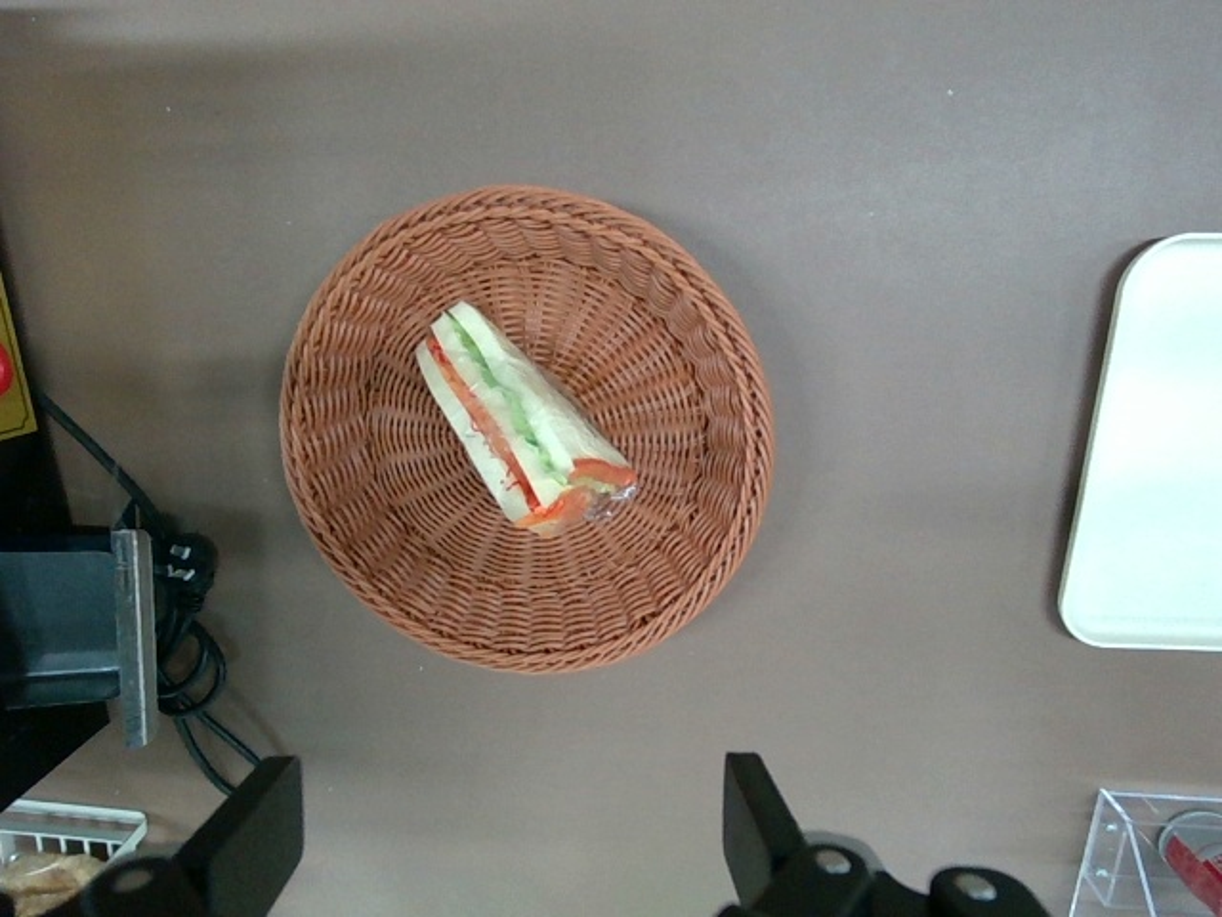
In a per-half count of items, which half's total, right or left, does the cream tray @ (1156, 461) not add to?
Left.
Suppose the round reddish-brown basket @ (384, 554) gets bumped rightward in the photo. Does that move it toward the centre?
Yes.
